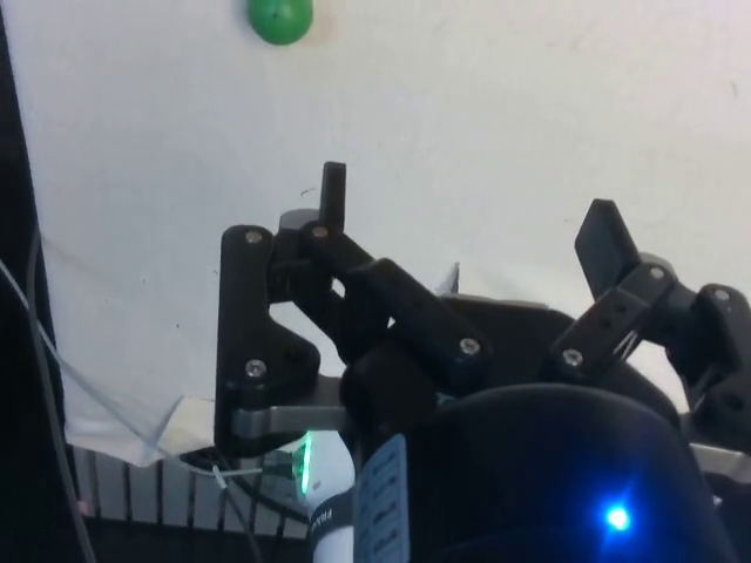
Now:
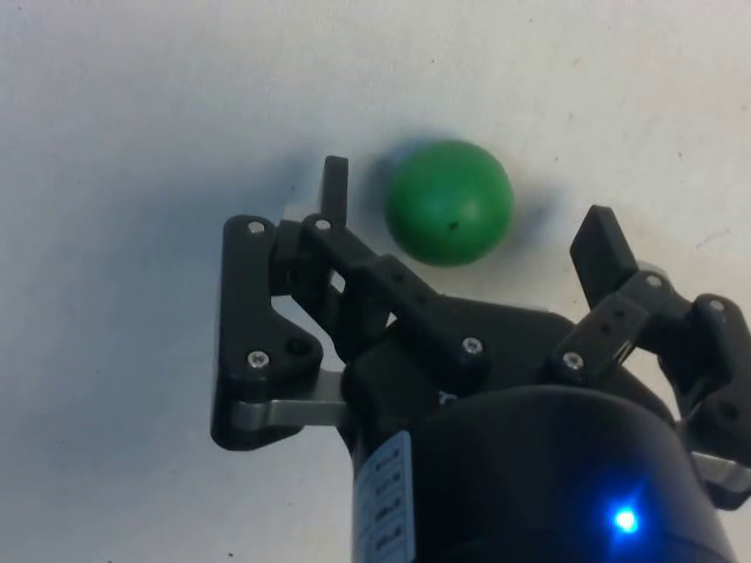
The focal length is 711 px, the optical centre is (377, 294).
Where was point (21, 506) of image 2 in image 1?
[88, 238]
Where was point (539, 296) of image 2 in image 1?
[354, 72]
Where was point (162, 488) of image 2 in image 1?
[168, 221]
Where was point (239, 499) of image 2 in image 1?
[214, 227]
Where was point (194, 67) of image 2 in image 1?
out of view
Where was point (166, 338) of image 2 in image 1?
[155, 113]
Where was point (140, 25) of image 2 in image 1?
out of view
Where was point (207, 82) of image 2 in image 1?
out of view
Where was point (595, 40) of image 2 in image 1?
out of view
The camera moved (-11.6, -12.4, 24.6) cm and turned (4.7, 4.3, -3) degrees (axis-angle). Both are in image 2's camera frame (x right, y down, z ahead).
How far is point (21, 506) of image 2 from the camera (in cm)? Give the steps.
Same point in image 1: (88, 238)
Lens distortion: small
Without the rotation = (88, 238) rotated by (-4.7, -4.3, 3) degrees = (27, 279)
Disparity in y = 279 − 506 = -227 px
Pixels from centre = 279 − 294 = -15 px
Depth = (focal length × move down − pixels from centre × move ahead) / disparity = (711 × (-12.4) − (-15) × 24.6) / (-227) = (-8816.4 − (-369)) / (-227) = -8447.4 / (-227) = 37.2 cm
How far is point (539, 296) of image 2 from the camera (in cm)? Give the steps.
Same point in image 1: (354, 72)
Lens distortion: small
Without the rotation = (354, 72) rotated by (-4.7, -4.3, 3) degrees = (311, 131)
Disparity in x = 311 − 539 = -228 px
Pixels from centre = 311 − 377 = -66 px
Depth = (focal length × move right − pixels from centre × move ahead) / disparity = (711 × (-11.6) − (-66) × 24.6) / (-228) = (-8247.6 − (-1623.6)) / (-228) = -6624 / (-228) = 29.1 cm
